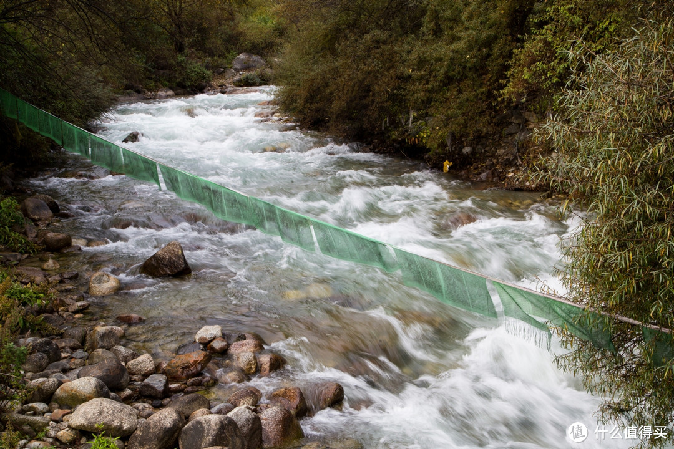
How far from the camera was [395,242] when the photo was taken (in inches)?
418

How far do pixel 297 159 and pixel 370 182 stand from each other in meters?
3.62

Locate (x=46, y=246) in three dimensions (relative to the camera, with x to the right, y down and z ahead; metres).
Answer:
(-5.45, 0.40, 9.01)

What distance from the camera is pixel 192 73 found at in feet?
101

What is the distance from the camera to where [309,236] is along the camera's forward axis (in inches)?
283

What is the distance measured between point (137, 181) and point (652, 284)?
1312 cm

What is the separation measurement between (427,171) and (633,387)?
36.6ft

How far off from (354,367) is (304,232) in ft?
6.90

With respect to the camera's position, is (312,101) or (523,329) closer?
(523,329)

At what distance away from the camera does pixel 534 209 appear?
11.9 meters

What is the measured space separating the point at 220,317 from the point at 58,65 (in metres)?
9.50

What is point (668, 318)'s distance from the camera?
421cm

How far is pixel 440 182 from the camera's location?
14.4 meters

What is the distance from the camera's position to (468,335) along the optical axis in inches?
295

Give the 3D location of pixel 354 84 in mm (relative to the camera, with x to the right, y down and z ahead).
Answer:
(573, -4675, 16016)

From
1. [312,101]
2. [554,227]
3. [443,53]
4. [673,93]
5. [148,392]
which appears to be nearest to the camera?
[673,93]

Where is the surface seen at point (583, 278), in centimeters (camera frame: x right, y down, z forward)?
(243, 53, 474)

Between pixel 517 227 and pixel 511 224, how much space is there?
0.19 m

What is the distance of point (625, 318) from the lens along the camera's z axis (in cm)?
449

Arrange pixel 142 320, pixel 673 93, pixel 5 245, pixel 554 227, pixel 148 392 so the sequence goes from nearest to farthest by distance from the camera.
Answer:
pixel 673 93 < pixel 148 392 < pixel 142 320 < pixel 5 245 < pixel 554 227

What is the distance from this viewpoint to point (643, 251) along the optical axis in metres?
4.15

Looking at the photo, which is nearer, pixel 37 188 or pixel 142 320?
pixel 142 320

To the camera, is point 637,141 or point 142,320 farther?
point 142,320
